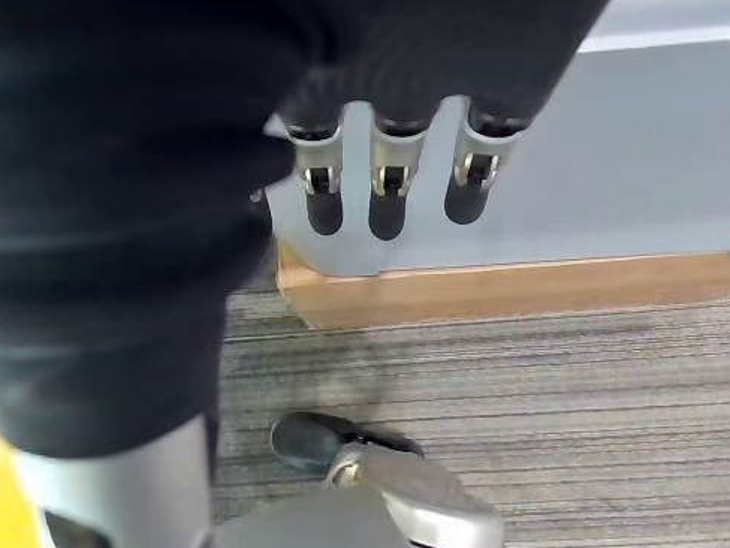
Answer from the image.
Are the camera and the spot at pixel <546, 331> separated by more than 400 millimetres? Yes or no? Answer: yes
Straight-line distance, the spot at pixel <546, 331> to the spot at pixel <359, 54>? (Unit: millimetres) Answer: about 553 millimetres
Out of the spot at pixel <319, 101> and the spot at pixel <630, 348>, which one is the farther away? Answer: the spot at pixel <630, 348>
